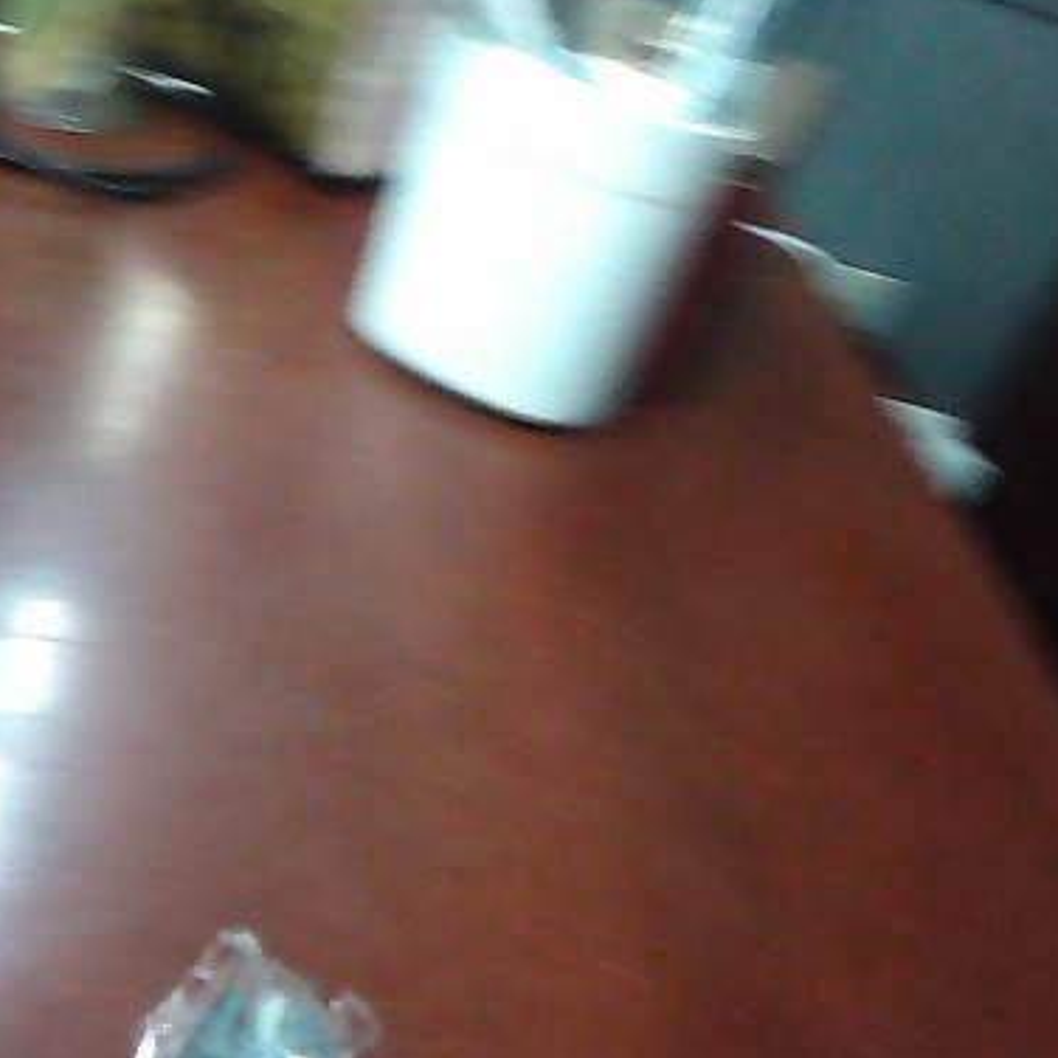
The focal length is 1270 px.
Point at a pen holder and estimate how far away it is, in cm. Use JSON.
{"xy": [541, 218], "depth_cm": 36.2}
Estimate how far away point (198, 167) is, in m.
0.479
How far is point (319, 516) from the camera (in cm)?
33.3
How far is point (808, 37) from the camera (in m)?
1.536
